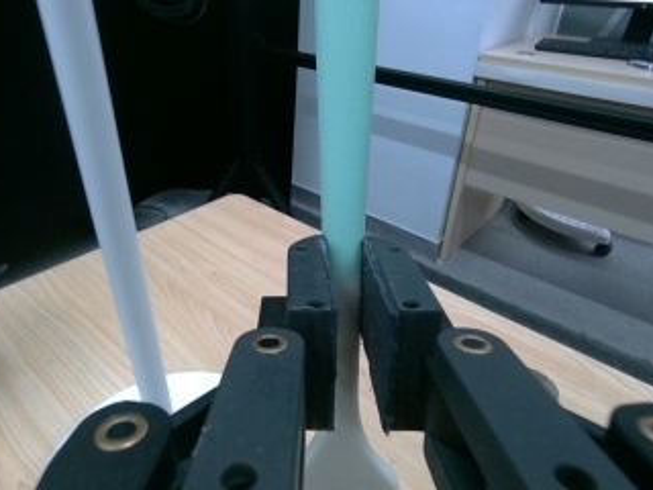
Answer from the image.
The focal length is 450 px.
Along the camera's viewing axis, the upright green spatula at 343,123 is 3.3 in out.
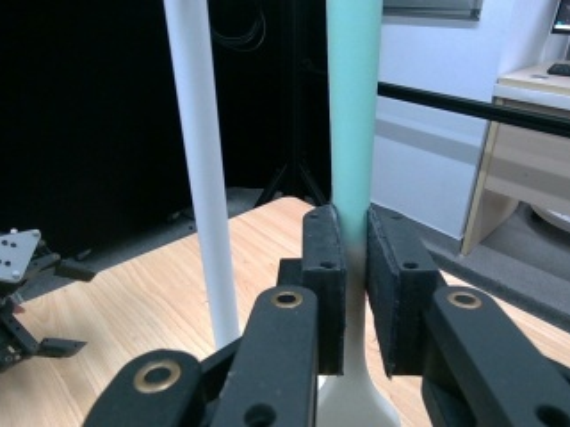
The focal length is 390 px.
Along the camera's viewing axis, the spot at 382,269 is 3.3 in out.
